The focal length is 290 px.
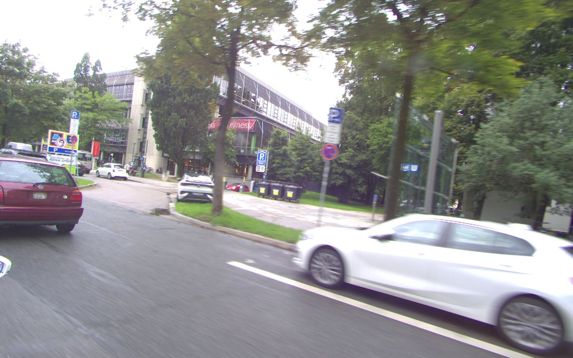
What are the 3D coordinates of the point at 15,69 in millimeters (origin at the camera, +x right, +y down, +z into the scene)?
(-17505, -7255, 18904)

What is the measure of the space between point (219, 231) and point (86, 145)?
54.4 meters

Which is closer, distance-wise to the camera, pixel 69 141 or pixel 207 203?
pixel 207 203

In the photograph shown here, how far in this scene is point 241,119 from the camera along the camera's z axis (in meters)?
43.3

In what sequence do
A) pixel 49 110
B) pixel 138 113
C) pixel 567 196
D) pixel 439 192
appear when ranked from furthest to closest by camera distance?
pixel 138 113, pixel 49 110, pixel 439 192, pixel 567 196

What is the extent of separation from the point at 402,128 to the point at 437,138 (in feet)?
27.3

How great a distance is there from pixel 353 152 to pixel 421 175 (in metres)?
17.5

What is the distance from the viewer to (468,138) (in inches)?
814

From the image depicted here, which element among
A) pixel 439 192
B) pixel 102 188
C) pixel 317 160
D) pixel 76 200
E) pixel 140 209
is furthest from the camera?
pixel 317 160

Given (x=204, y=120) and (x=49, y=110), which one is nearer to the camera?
(x=49, y=110)

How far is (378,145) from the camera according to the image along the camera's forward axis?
1166 inches

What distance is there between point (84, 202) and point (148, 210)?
21.4 ft

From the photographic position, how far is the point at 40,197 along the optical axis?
478 cm

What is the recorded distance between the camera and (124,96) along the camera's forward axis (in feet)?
188

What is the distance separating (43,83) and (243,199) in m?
17.2

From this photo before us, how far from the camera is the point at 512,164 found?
1446 centimetres

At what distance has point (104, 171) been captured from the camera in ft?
95.0

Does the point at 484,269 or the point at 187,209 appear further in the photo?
the point at 187,209

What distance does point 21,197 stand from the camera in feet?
14.9

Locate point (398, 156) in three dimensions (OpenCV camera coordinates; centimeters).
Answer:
(271, -72, 722)

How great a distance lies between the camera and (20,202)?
456cm

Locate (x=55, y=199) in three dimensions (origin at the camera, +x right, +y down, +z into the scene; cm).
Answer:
(-389, 20, 494)

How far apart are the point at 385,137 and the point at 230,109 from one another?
2242 centimetres
